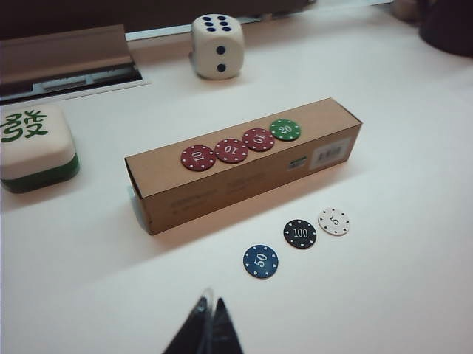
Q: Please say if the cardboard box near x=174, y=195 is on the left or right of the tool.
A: left
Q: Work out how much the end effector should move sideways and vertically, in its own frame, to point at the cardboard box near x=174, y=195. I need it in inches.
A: left 2.6 in / down 4.3 in
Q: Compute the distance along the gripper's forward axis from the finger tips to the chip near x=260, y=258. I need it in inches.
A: 8.7 in
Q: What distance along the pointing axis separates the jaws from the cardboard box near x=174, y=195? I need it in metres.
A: 0.238 m
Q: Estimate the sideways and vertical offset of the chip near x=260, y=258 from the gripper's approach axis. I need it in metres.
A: right 0.027 m / down 0.182 m
